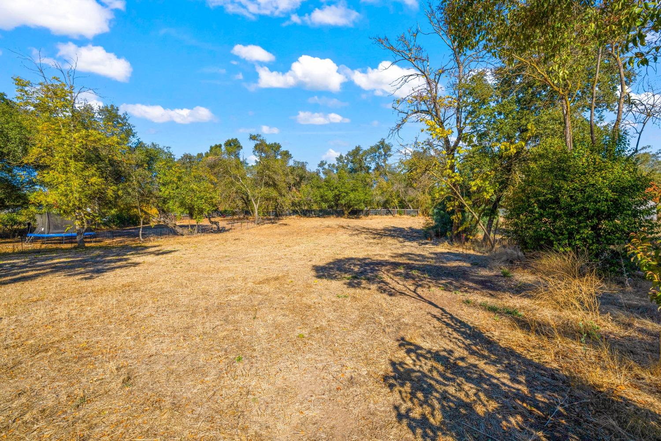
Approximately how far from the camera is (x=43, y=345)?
15.4 feet

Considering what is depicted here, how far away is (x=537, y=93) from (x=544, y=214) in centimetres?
758

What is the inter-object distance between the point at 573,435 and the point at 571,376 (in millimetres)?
1194

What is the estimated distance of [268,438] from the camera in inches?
110

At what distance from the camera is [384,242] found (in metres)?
16.4

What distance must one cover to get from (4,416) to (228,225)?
30.0 m

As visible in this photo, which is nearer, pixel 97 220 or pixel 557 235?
pixel 557 235

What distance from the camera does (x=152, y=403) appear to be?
3291mm

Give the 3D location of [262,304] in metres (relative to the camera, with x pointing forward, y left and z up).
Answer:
(6.62, 1.71, -2.11)

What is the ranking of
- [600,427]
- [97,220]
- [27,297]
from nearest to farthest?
[600,427], [27,297], [97,220]

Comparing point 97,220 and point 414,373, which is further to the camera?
point 97,220

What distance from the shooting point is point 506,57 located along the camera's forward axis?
845cm

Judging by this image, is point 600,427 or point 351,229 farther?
point 351,229

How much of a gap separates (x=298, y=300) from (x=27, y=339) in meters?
5.19

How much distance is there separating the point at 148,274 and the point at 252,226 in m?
20.9

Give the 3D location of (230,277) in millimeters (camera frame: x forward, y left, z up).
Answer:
(9008, 3423, -1957)

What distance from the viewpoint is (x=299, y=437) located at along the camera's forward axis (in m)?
2.79

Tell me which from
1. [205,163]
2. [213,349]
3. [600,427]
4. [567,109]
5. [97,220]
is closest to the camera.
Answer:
[600,427]

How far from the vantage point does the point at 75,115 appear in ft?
47.7

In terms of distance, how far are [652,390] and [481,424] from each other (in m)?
2.23

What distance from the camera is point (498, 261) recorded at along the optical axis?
983cm

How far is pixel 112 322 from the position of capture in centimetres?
562

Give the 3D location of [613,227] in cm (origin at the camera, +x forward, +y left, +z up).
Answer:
(638, -687, -18)
